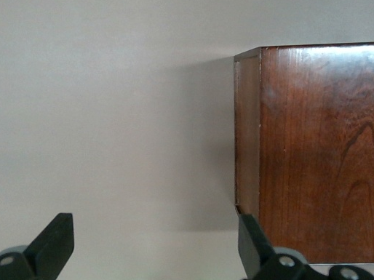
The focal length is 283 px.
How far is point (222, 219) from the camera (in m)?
0.665
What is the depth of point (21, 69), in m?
0.626
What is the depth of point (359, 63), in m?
0.394
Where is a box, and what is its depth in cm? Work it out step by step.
Pixel: (331, 149)
Opposite edges: (318, 45), (318, 262)
Span in pixels = 262 - 45 = 217 px
Real span ≈ 33.7 cm
Distance from the camera = focal length * real span / span in pixels = 283 * 33.7 / 217 = 43.9 cm
